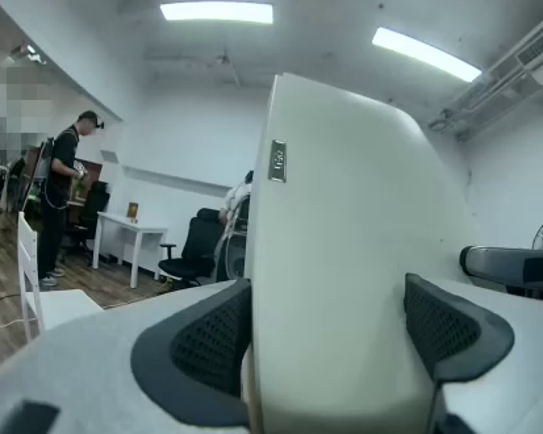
Operator: From the surface at (x=178, y=174), how far is the surface at (x=263, y=88) in feet?
Robot: 6
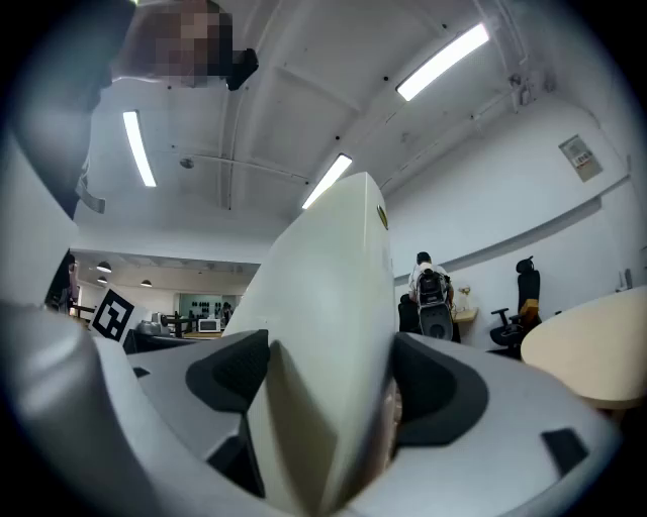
Operator: From the surface at (x=402, y=225), how far is the surface at (x=409, y=264) in feet?
Robot: 2
